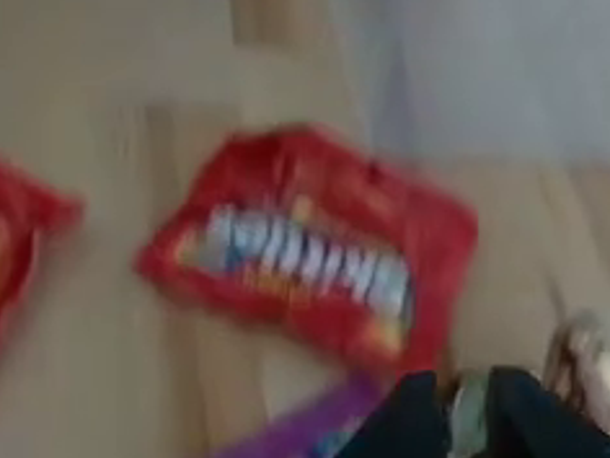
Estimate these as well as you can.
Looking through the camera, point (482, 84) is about 30.3 cm away.
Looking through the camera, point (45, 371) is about 20.3 cm away.
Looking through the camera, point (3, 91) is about 25.7 cm away.
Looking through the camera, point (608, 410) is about 20.0 cm away.
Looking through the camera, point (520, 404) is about 9.0 cm away.
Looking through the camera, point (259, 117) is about 27.2 cm away.
